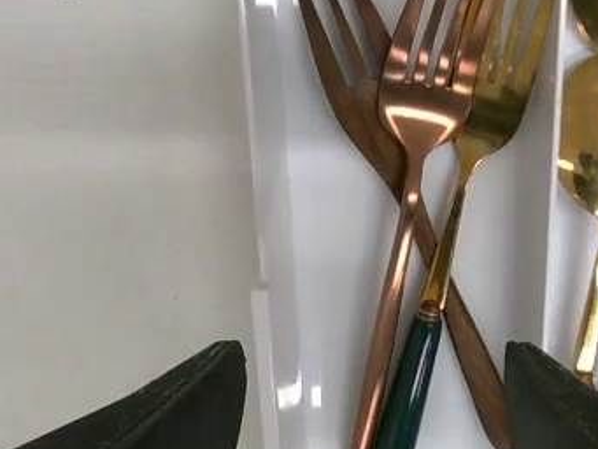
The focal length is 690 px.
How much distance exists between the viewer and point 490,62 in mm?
195

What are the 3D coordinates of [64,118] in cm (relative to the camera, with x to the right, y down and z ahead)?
(-7.4, -3.3, 23.6)

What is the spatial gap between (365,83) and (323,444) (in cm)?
12.8

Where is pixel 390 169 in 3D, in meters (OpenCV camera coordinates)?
(0.028, -0.016, 0.207)

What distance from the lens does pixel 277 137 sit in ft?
0.697

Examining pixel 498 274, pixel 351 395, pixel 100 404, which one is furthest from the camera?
pixel 100 404

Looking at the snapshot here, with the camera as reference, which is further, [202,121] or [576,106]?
[202,121]

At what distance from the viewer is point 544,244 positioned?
202 millimetres

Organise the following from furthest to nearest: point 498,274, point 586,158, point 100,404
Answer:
1. point 100,404
2. point 498,274
3. point 586,158

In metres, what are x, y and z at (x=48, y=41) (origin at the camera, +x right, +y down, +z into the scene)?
(-0.077, -0.056, 0.230)

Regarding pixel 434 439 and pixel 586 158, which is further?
pixel 434 439

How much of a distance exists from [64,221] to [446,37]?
0.140m

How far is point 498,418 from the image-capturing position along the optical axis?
0.220m

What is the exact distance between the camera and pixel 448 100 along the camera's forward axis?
0.198 metres

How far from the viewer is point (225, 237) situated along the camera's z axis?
0.235 meters

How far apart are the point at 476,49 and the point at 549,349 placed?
3.85 inches

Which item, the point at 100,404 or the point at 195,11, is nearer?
the point at 195,11

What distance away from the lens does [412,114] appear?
0.654ft

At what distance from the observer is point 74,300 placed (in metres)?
0.252

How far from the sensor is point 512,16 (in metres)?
0.193

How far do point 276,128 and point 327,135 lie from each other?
1.6 cm

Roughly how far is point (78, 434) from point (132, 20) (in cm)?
15.7

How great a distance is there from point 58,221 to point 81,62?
5.4cm
